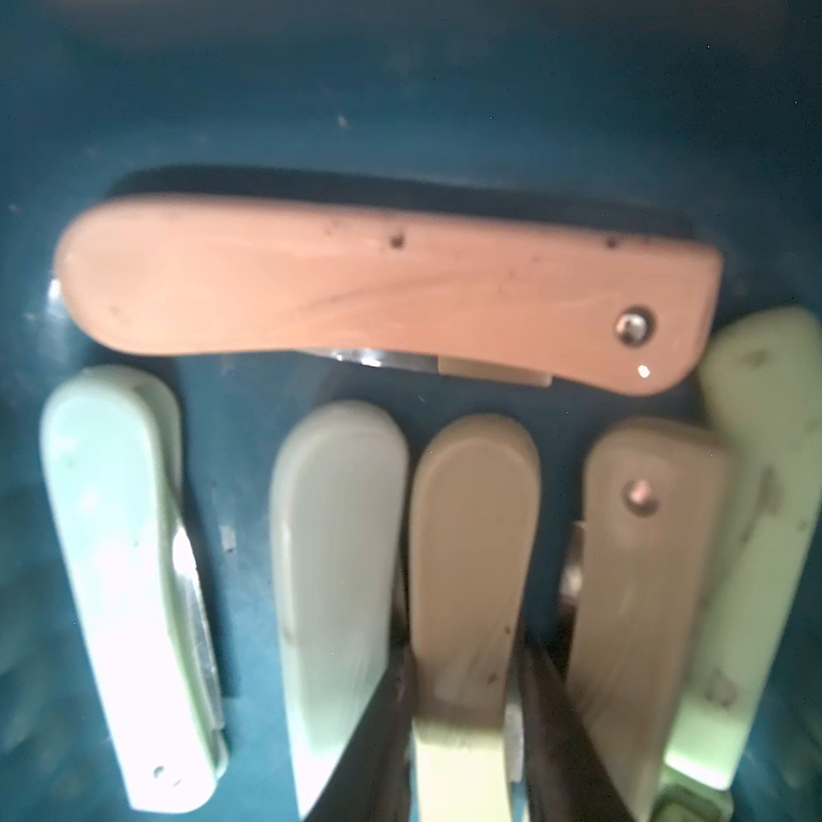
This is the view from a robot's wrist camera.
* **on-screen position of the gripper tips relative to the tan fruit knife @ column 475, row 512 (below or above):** Below.
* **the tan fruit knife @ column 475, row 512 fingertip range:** 3.9 centimetres.
